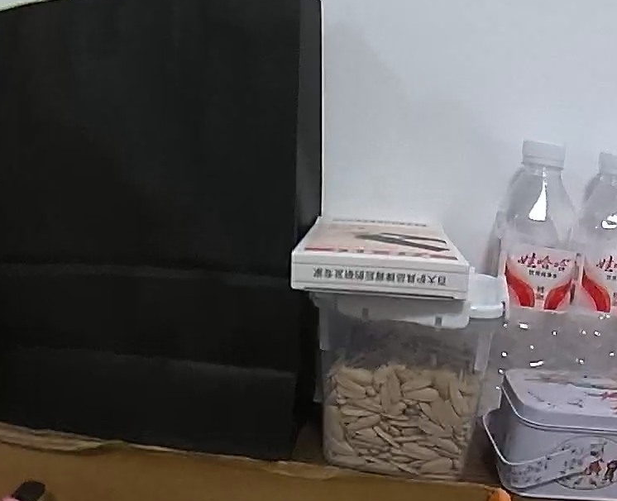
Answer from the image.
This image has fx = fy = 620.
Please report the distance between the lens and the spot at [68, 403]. 425 millimetres or so.
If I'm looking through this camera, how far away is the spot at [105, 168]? The camera is 402 millimetres from the spot at [105, 168].
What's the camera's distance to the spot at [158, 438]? The depth is 412 millimetres.
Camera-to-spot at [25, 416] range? About 434 millimetres from the camera.
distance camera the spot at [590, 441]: It's roughly 348 millimetres from the lens.
